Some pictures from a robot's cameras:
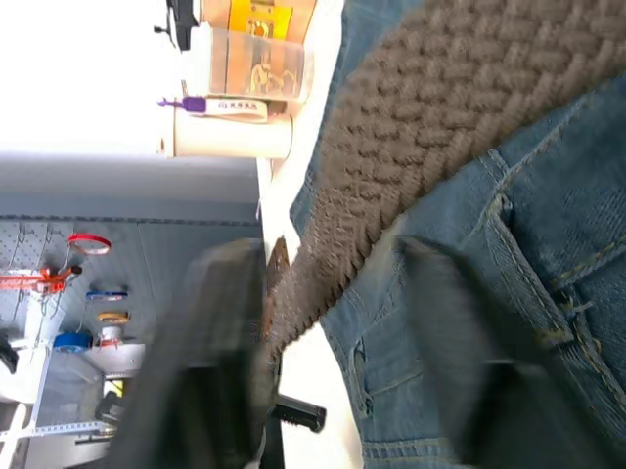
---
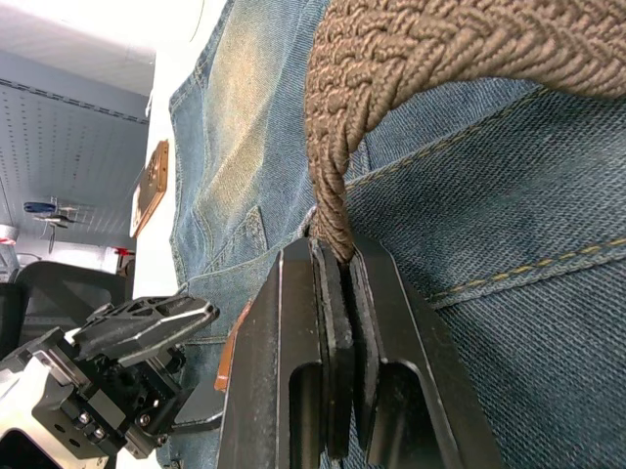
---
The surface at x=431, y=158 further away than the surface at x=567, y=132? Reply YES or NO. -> YES
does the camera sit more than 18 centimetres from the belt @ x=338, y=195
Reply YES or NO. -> NO
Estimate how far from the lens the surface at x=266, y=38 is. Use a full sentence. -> Along the camera's viewing axis, the surface at x=266, y=38 is 22.9 centimetres out.
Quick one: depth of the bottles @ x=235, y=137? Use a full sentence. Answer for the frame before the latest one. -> The bottles @ x=235, y=137 are at a depth of 53.7 centimetres.
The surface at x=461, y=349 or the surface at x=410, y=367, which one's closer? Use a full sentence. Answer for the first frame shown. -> Between the surface at x=410, y=367 and the surface at x=461, y=349, the one closer to the camera is the surface at x=461, y=349.
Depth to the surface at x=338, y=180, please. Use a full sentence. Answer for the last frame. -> The surface at x=338, y=180 appears at a camera distance of 7.4 centimetres.
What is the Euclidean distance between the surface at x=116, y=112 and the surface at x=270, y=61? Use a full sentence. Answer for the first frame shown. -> Measured point to point, the surface at x=116, y=112 and the surface at x=270, y=61 are 50.7 centimetres apart.
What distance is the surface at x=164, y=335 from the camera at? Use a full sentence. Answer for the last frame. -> From where the picture was taken, the surface at x=164, y=335 is about 16.7 centimetres away.
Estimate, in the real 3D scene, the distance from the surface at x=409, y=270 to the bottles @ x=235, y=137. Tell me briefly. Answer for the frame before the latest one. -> Straight-line distance, the surface at x=409, y=270 to the bottles @ x=235, y=137: 48.9 centimetres.
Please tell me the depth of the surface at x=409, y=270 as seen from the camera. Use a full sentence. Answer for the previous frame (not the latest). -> From the lens, the surface at x=409, y=270 is about 8.6 centimetres away.
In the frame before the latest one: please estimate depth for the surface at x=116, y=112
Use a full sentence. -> The scene depth at the surface at x=116, y=112 is 80.4 centimetres.
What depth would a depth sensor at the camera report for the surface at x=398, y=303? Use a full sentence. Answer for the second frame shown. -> The distance from the camera to the surface at x=398, y=303 comes out to 6.6 centimetres.
